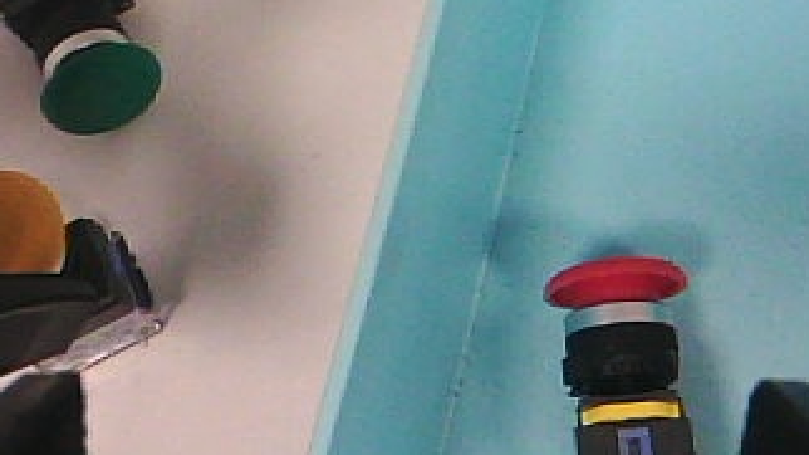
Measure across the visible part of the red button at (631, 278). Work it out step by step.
True span ≈ 3.8 cm
Edge pixels: (545, 287), (685, 273)
Span in the image = √((685 - 545)² + (287 - 273)²) = 141 px
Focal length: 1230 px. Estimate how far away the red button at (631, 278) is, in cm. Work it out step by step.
Distance = focal length · true span / span in the image = 1230 · 3.8 / 141 = 33.1 cm
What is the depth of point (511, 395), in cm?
35.5
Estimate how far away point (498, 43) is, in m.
0.345
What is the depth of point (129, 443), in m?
0.371
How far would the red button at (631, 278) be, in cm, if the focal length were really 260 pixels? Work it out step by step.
Distance = focal length · true span / span in the image = 260 · 3.8 / 141 = 7.0 cm
